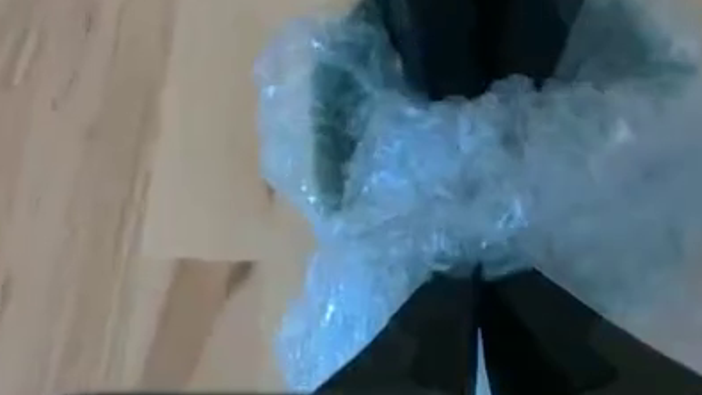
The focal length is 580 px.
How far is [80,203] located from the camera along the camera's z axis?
0.705 ft

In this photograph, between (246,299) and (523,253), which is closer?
(523,253)

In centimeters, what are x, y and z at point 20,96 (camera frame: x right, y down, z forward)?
(-11.8, -3.7, 22.4)

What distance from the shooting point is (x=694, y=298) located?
212 mm

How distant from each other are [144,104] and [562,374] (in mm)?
199

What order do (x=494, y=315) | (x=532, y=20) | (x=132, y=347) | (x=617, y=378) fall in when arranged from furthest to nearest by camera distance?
(x=132, y=347) > (x=532, y=20) > (x=494, y=315) > (x=617, y=378)

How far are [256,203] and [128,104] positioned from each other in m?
0.061

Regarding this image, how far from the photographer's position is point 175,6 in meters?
0.236

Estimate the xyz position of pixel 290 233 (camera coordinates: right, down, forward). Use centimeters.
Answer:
(-2.1, 1.3, 21.4)

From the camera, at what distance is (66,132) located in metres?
0.221

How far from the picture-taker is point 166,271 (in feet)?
0.688

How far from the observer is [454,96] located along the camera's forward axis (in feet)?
0.382

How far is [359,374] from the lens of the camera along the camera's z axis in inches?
2.43

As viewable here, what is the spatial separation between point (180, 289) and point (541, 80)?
14.5 cm

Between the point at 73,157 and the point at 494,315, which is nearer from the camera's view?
the point at 494,315

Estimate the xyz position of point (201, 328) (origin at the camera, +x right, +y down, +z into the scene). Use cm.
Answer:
(-5.0, 4.4, 20.6)

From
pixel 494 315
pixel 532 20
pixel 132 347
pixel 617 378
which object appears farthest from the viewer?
pixel 132 347

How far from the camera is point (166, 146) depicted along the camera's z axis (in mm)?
221

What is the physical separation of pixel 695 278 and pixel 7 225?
253 millimetres

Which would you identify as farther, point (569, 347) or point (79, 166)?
point (79, 166)

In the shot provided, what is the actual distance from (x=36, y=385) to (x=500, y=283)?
0.174 meters

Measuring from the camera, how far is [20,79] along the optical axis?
8.89 inches

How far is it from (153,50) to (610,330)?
0.678 ft
